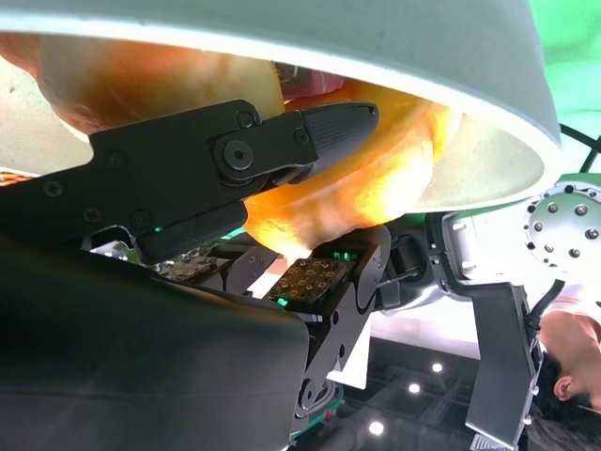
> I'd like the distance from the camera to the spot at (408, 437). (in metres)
Looks like 3.03 m.
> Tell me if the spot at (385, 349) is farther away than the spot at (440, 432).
Yes.
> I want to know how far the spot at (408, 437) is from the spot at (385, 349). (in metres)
Roughly 1.23 m.
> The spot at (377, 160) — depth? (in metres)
Approximately 0.12 m.
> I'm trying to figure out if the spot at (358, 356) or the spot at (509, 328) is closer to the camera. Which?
The spot at (509, 328) is nearer.
